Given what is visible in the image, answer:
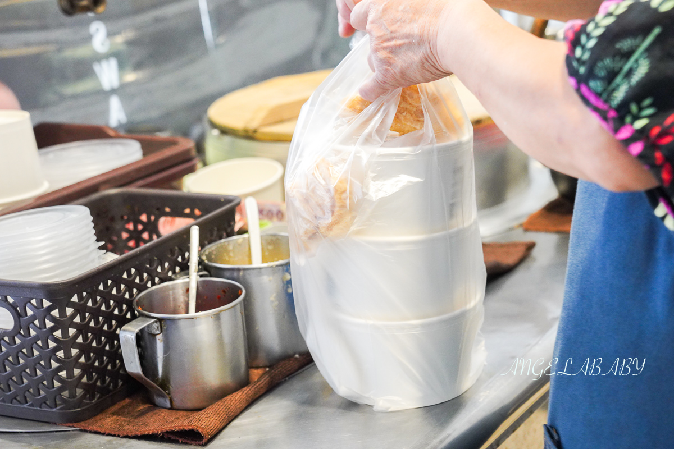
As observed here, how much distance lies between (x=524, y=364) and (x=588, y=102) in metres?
0.54

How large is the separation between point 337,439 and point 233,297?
0.76 feet

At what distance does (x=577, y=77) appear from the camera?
0.41 meters

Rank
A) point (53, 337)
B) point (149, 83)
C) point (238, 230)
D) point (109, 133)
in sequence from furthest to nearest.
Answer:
point (149, 83), point (109, 133), point (238, 230), point (53, 337)

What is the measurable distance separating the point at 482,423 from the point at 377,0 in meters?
0.51

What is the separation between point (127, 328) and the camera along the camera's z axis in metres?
0.69

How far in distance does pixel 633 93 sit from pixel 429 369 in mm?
449

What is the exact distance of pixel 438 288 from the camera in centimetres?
71

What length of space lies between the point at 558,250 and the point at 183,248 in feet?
2.57

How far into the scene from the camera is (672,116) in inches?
14.8

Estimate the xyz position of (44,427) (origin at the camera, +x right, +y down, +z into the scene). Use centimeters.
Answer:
(-37, 25, 74)

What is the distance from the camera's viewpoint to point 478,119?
1.27m

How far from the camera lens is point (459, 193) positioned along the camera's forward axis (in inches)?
27.9

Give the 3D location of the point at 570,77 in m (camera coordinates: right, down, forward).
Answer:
(0.16, -0.10, 0.41)

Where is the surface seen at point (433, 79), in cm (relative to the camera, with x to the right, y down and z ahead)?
(10, -15, 62)

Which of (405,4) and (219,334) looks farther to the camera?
(219,334)

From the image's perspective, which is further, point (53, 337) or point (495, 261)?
point (495, 261)

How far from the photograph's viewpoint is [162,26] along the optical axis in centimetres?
157

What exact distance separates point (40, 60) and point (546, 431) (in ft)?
4.20

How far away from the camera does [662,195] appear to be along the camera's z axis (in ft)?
1.42

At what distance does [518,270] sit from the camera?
3.84ft

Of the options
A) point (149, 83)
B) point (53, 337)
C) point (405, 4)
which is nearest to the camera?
point (405, 4)

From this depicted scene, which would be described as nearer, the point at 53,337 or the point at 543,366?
the point at 53,337
